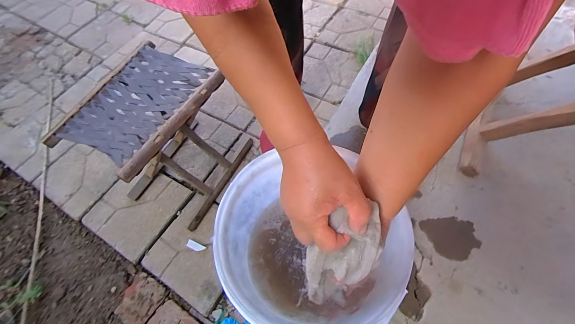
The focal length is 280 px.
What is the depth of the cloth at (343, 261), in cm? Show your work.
Opposite edges: (377, 203), (309, 300)
Real span ≈ 14.6 cm
Apparent span = sqrt((377 - 309)^2 + (300 - 203)^2) = 118 px
Distance from the camera = focal length * real span / apparent span = 280 * 14.6 / 118 = 34.6 cm
